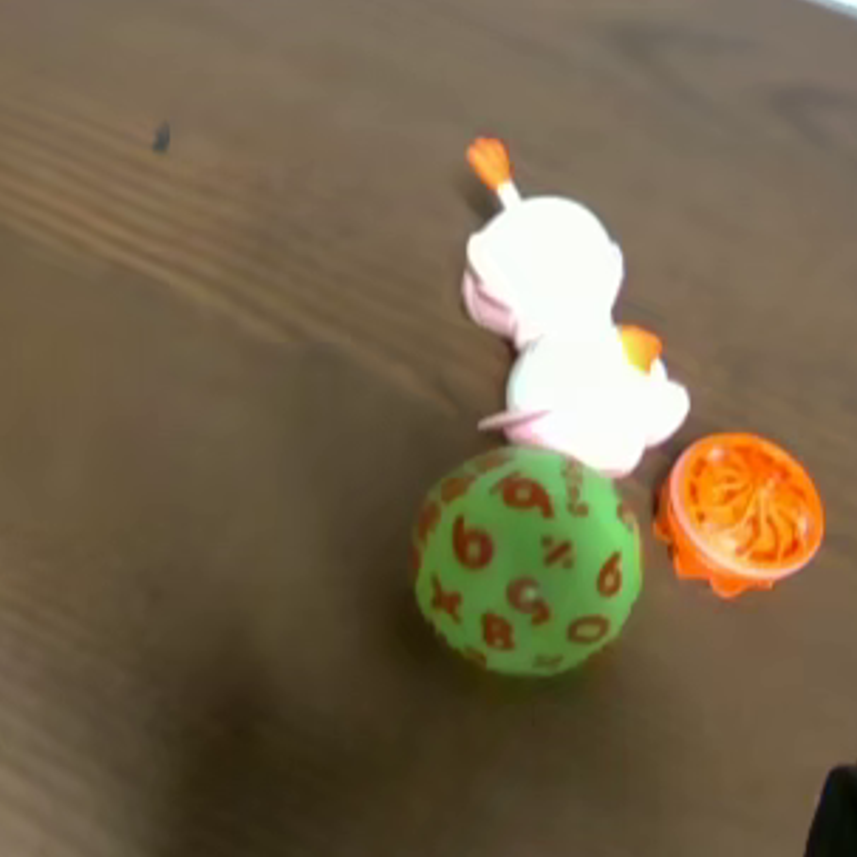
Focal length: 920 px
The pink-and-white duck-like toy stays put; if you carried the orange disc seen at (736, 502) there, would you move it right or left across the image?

Left.

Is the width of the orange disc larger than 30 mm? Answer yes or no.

Yes.

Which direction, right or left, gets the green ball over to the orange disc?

Right.

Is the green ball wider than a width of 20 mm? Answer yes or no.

Yes.

